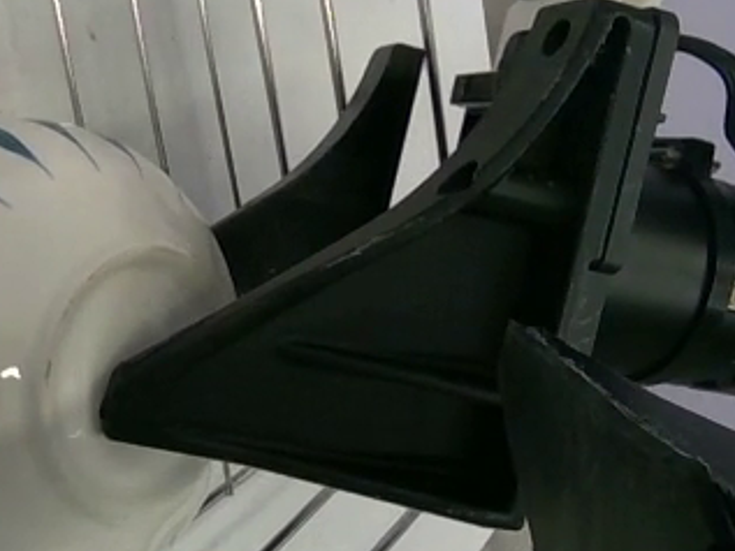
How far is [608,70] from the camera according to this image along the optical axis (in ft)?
0.559

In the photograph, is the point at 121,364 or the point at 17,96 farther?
the point at 17,96

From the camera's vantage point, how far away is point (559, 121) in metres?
0.176

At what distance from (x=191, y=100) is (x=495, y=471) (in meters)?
0.176

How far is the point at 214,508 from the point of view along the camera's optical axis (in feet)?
1.044

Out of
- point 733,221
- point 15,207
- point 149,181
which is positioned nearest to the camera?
point 15,207

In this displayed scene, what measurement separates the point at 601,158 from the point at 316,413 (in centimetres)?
7.2

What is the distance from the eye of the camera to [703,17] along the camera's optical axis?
0.623 m

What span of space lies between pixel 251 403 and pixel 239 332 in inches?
0.57

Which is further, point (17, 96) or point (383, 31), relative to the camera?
point (383, 31)

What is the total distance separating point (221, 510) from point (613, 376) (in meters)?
0.228

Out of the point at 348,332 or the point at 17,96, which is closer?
the point at 348,332

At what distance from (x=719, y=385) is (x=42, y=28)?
0.205m

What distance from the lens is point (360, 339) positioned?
7.00 inches

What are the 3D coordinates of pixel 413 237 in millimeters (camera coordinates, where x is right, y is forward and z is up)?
(8, 174, 7)

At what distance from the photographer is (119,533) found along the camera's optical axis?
0.178m

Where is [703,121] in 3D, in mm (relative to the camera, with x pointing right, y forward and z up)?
(230, 642, 107)

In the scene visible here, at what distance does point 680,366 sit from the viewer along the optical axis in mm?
227

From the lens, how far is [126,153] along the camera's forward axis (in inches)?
7.60

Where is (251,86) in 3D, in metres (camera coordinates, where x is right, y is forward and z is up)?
(-0.043, 0.332, 0.070)

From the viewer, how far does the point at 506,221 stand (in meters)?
0.178

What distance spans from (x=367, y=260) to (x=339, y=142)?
87 mm

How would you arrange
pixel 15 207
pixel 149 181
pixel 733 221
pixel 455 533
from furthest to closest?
1. pixel 455 533
2. pixel 733 221
3. pixel 149 181
4. pixel 15 207
